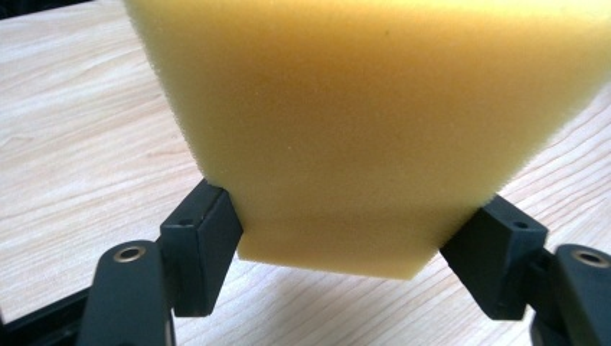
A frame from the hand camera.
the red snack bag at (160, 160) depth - not in this picture
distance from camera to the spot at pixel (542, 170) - 220mm
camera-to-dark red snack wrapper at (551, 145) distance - dark red snack wrapper not found
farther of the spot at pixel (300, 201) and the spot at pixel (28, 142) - the spot at pixel (28, 142)
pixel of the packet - no packet visible
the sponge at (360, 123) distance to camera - 50mm
